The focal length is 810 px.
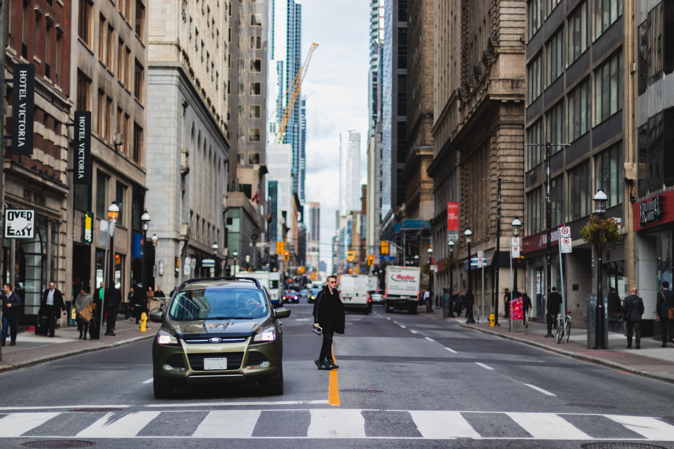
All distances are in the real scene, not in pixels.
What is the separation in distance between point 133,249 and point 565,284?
2466 centimetres

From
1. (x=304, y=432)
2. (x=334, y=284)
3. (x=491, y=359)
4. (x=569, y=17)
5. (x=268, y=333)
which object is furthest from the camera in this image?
(x=569, y=17)

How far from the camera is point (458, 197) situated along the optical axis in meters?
72.5

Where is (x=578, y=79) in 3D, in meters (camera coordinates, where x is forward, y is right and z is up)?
(37.19, 11.09, 6.67)

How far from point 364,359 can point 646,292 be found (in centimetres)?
1428

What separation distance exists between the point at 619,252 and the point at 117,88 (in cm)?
2750

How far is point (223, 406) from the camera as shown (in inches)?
451

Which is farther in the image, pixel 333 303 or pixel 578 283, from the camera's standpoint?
pixel 578 283

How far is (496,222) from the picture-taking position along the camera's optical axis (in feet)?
166

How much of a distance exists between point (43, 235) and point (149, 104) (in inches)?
1012

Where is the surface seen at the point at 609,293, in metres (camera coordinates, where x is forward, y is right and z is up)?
(33.22, 11.18, -2.84)

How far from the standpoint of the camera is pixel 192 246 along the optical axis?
65.1 meters

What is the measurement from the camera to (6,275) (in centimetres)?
2820

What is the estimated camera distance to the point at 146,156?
54875mm

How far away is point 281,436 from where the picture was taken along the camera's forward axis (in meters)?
9.02

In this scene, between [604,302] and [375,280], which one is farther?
[375,280]

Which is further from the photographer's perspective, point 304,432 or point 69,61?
point 69,61

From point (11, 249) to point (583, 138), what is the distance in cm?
2464

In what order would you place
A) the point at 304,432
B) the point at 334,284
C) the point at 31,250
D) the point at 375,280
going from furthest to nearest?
the point at 375,280
the point at 31,250
the point at 334,284
the point at 304,432

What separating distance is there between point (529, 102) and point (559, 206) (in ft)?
31.8

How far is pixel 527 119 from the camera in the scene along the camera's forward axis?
160ft

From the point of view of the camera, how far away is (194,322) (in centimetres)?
1218

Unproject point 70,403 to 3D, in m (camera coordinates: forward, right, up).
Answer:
(12.09, -3.98, -2.67)
